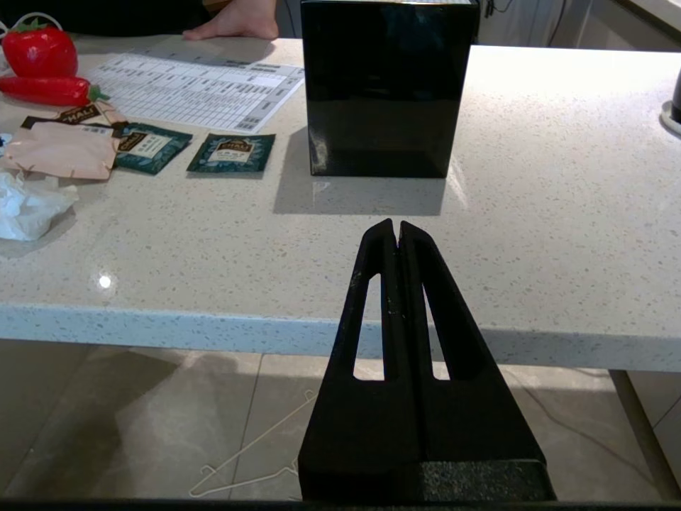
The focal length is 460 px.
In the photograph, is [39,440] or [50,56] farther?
[39,440]

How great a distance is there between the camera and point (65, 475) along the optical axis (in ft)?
3.659

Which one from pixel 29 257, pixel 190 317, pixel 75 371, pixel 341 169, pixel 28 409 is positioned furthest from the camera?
pixel 75 371

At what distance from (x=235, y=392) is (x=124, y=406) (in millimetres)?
293

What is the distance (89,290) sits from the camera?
319 mm

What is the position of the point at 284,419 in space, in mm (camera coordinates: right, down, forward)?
(-144, 431, 1210)

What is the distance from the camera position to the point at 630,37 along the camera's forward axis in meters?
1.173

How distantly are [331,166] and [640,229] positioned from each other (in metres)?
0.277

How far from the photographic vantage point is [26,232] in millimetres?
347

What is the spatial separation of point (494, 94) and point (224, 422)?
3.361ft

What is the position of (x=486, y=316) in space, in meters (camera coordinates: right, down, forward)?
(0.100, 0.041, 0.308)

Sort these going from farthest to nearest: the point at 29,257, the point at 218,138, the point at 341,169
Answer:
the point at 218,138
the point at 341,169
the point at 29,257

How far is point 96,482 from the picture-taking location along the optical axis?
1.104m

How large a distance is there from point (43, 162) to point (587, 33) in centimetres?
158.4

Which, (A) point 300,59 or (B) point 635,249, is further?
(A) point 300,59

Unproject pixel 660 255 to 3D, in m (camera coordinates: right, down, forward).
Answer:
(0.259, 0.000, 0.359)

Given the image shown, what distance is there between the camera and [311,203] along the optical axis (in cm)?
40.4

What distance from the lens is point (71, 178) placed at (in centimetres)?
42.4

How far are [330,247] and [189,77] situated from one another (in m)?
0.413

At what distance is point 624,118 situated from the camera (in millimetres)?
540

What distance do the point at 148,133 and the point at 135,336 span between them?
250 millimetres

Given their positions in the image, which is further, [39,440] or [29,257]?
[39,440]

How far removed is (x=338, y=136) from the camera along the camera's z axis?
408 mm
